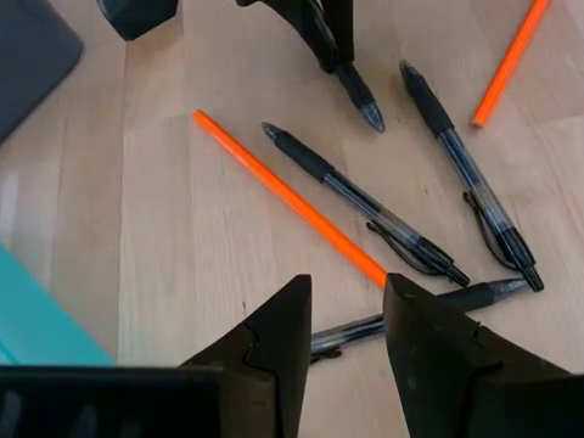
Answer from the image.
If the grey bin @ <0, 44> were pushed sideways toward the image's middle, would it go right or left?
Right.
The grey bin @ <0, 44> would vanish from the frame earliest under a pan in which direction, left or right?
Right.
